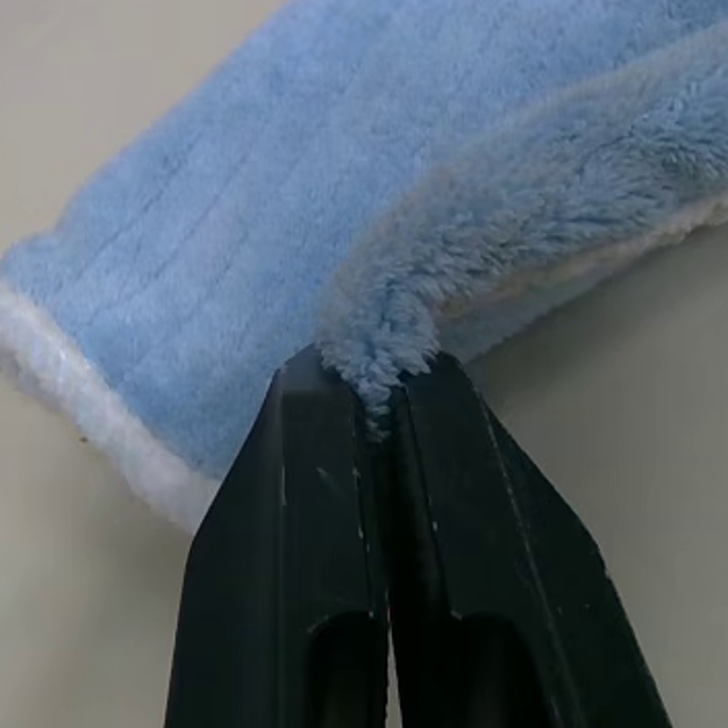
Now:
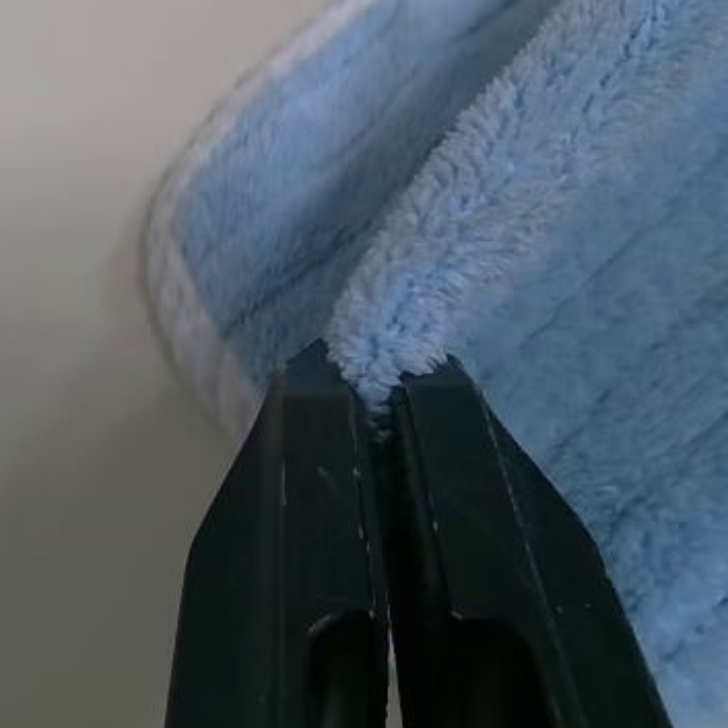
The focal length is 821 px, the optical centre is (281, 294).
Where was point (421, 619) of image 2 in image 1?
on the gripper
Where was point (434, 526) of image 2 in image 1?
on the gripper
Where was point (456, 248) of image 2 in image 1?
moved
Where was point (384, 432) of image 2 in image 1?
on the gripper
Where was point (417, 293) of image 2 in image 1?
moved
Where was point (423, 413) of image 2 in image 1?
on the gripper
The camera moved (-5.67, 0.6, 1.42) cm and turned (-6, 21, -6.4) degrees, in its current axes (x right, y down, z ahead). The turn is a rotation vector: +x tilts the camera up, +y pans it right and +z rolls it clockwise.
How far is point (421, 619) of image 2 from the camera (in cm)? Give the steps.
Match in image 1: it moves with the camera, so can't triangulate
Estimated depth ~ 6.5 cm
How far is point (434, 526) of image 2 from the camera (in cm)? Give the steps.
Match in image 1: it moves with the camera, so can't triangulate
Estimated depth ~ 6.5 cm
